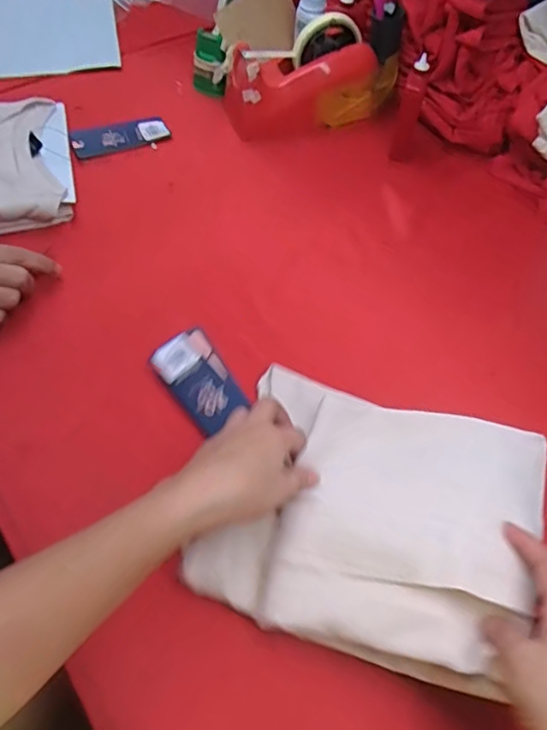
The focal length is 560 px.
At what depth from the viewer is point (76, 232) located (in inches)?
23.68

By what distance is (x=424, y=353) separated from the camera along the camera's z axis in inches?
22.67

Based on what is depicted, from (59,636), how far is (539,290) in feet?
1.854

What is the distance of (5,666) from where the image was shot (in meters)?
0.315

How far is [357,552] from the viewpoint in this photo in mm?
411

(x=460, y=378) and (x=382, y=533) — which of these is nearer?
(x=382, y=533)

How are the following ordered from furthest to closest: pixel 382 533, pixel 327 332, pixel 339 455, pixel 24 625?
pixel 327 332, pixel 339 455, pixel 382 533, pixel 24 625

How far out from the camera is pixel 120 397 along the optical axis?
518mm

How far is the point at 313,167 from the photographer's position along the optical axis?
2.290 ft

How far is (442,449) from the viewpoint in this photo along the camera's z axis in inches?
17.98

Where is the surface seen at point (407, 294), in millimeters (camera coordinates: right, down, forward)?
(145, -76, 605)

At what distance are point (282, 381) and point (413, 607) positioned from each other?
222 millimetres

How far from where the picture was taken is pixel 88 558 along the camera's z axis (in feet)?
1.124

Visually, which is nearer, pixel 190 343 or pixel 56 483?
pixel 56 483

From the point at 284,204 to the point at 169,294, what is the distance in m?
0.193

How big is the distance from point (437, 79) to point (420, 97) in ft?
0.230

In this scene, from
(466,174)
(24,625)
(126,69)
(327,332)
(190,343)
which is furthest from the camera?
(126,69)

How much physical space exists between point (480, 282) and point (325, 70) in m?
0.330

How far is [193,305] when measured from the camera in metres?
0.560

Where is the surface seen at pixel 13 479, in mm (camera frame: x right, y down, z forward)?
(-221, 97, 476)

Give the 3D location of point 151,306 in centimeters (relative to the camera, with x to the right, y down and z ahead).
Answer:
(-12.1, -5.8, 55.5)

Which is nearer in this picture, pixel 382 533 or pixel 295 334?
pixel 382 533

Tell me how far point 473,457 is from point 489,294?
9.20 inches
